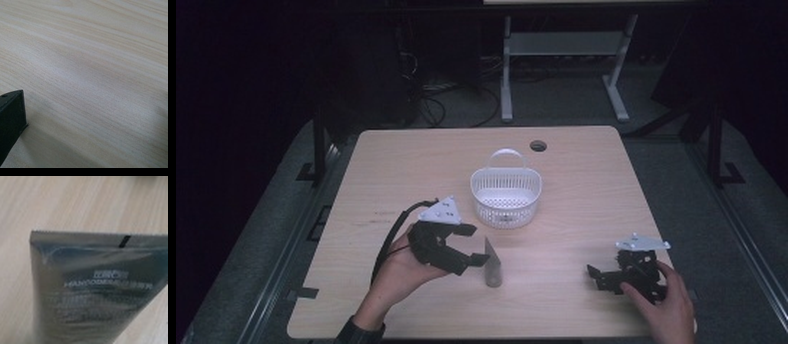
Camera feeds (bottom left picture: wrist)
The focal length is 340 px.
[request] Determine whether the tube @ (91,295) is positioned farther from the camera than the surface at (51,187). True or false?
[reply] False
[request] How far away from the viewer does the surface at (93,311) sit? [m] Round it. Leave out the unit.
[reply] 0.13
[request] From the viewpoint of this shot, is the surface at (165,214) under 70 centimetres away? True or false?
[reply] True
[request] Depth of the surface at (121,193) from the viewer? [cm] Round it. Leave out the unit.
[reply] 33
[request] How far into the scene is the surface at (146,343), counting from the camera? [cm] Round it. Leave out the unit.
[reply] 25
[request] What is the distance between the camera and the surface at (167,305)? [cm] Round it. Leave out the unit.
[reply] 27
